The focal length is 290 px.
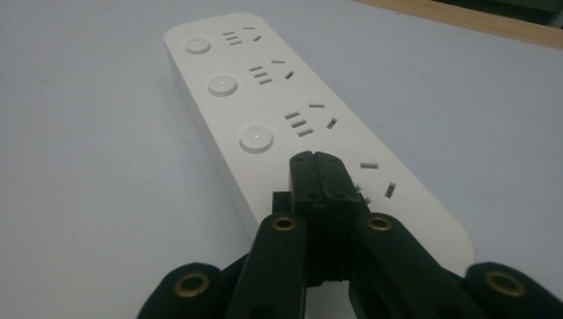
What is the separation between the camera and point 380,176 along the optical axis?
0.120 metres

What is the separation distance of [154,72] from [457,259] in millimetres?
211

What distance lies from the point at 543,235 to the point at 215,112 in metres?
0.172

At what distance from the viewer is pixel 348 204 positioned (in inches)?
2.92

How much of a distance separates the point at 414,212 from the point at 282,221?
6.3 cm

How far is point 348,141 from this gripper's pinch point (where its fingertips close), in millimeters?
32

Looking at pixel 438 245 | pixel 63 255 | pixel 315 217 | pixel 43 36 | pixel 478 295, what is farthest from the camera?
pixel 43 36

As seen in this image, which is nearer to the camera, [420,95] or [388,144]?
[388,144]

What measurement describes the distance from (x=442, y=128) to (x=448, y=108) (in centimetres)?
2.2

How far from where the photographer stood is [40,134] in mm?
166

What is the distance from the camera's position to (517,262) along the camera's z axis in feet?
0.433

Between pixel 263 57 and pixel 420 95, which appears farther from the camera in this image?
pixel 420 95

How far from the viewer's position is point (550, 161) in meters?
0.171

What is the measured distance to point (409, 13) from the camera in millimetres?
298

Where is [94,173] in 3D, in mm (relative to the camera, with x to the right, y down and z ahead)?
(-98, 8, 152)

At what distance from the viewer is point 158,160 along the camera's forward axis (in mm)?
159

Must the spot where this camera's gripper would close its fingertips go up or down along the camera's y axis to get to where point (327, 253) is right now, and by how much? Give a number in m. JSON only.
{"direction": "down", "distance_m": 0.018}

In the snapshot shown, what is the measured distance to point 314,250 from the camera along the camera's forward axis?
0.076m

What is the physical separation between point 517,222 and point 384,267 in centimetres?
13.3

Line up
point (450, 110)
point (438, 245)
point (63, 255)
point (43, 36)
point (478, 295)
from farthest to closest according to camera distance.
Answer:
point (43, 36) > point (450, 110) > point (63, 255) > point (438, 245) > point (478, 295)

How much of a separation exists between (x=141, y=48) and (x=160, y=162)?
0.120m

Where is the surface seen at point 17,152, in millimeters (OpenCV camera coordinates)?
(-145, -4, 158)

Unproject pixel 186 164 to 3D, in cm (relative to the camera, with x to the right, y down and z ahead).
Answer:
(-5.2, 0.3, 15.9)

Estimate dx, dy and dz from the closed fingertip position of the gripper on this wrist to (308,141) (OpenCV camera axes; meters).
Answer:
(0.004, -0.015, 0.018)

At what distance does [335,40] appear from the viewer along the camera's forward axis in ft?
0.809

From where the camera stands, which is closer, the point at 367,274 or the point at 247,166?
the point at 367,274

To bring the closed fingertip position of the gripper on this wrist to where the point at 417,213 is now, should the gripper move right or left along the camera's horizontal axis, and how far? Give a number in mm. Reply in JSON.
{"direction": "right", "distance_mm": 43}
